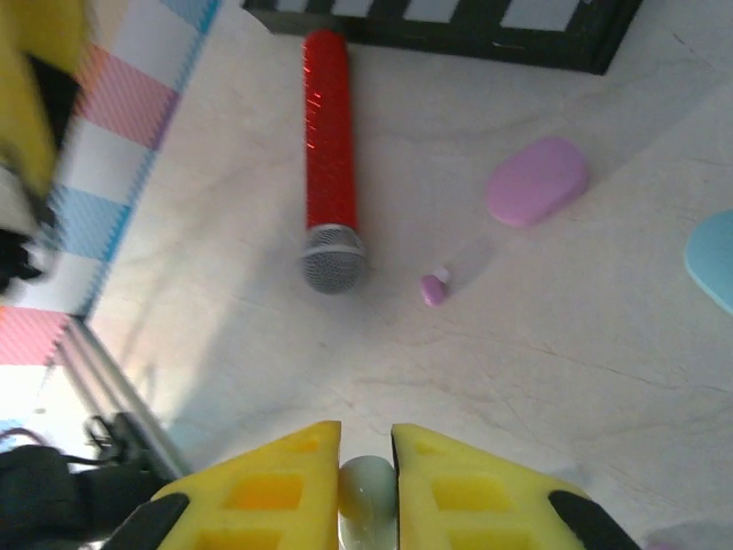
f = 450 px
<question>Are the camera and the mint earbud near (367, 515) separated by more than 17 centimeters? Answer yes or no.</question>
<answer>No.</answer>
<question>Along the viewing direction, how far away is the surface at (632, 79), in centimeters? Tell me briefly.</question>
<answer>The distance from the camera to the surface at (632, 79) is 26.5 centimeters.</answer>
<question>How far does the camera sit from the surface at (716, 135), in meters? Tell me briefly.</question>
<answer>Relative to the camera, the surface at (716, 135) sits at a depth of 0.235 meters.</answer>
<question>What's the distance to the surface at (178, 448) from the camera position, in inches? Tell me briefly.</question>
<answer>The distance between the lens and the surface at (178, 448) is 17.3 inches.</answer>
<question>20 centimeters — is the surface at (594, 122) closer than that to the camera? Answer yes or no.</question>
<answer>No.</answer>
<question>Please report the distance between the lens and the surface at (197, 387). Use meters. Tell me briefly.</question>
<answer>In camera coordinates, the surface at (197, 387) has a depth of 0.440 meters.</answer>
